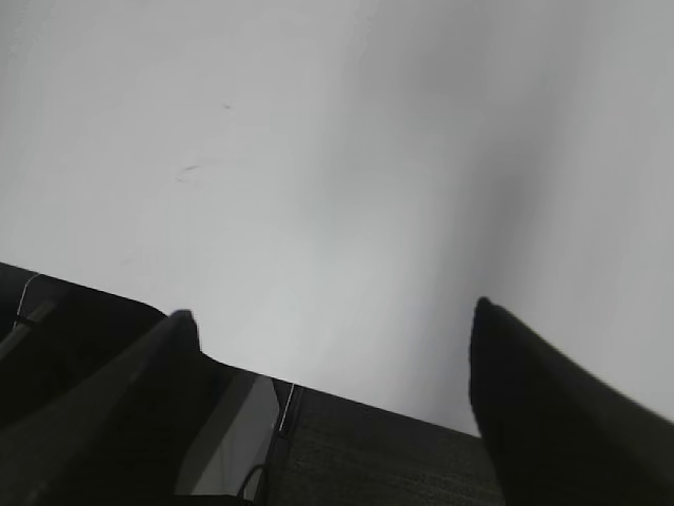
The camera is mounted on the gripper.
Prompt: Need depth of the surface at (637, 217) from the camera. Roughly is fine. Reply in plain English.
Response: Relative to the camera, the surface at (637, 217) sits at a depth of 340 millimeters.

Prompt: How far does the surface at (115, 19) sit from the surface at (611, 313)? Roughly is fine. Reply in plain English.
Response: distance from the surface at (611, 313) to the surface at (115, 19) is roughly 377 millimeters

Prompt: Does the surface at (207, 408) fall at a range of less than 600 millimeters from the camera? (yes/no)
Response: No.

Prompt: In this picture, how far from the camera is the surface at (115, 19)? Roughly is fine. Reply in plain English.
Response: From where the picture was taken, the surface at (115, 19) is about 337 millimeters away.

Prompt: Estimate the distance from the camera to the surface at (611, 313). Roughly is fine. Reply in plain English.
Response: From the lens, the surface at (611, 313) is about 345 millimeters away.

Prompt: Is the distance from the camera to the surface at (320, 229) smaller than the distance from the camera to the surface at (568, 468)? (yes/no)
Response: No.

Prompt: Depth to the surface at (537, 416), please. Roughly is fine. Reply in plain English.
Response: The surface at (537, 416) has a depth from the camera of 88 millimeters.

